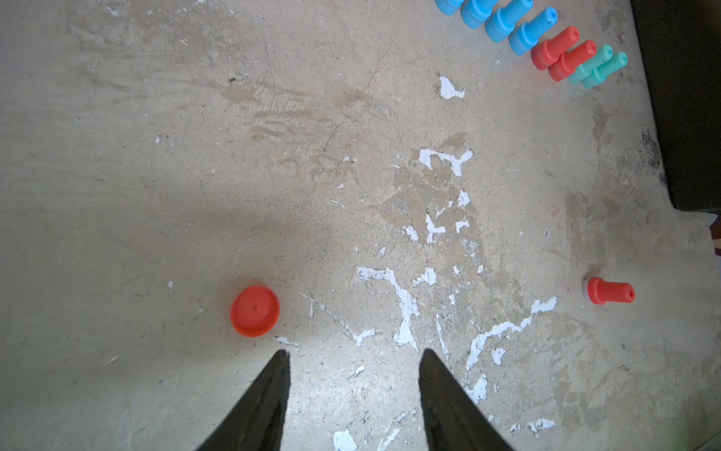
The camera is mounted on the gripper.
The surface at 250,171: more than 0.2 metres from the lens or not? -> No
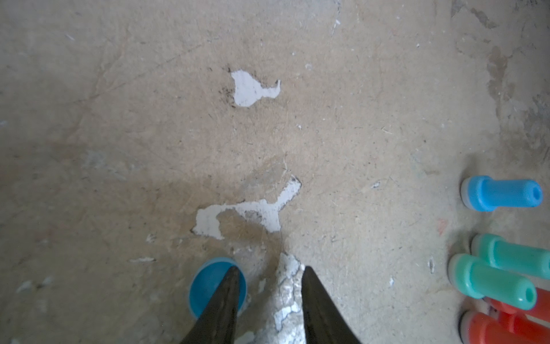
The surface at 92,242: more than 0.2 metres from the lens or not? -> No
